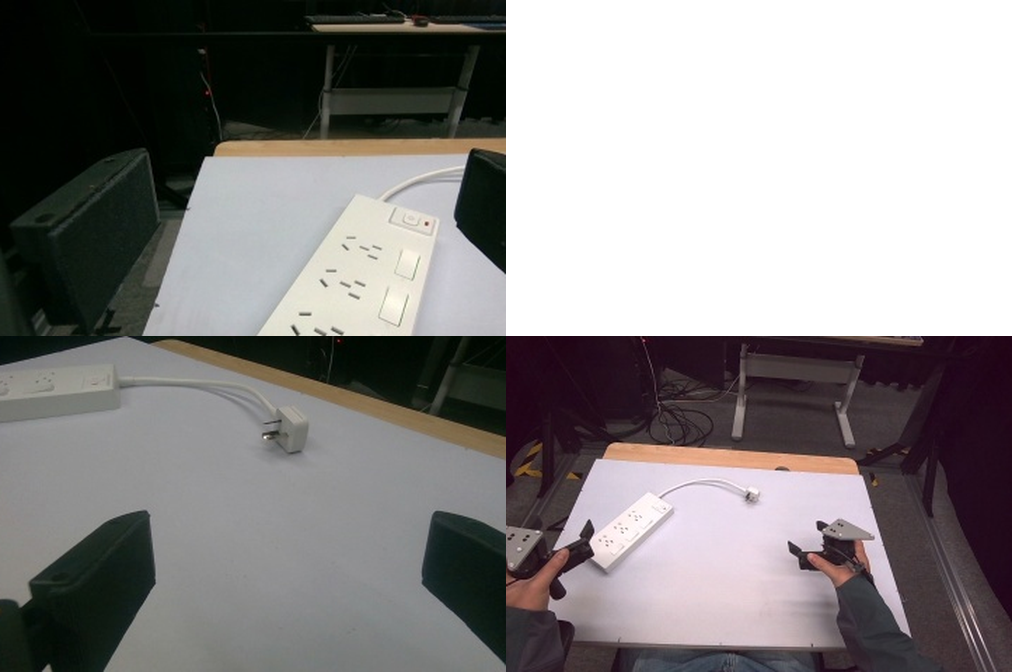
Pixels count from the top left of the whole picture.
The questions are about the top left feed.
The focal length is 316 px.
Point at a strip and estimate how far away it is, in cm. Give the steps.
Location: (359, 285)
Edge pixels: (312, 258), (412, 328)
Apparent span = √((412 − 312)² + (328 − 258)²) = 122 px
True span ≈ 8.7 cm
Distance = focal length × true span / apparent span = 316 × 8.7 / 122 = 22.5 cm
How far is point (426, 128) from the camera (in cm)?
226.0
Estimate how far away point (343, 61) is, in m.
2.09
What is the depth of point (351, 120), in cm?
234.6
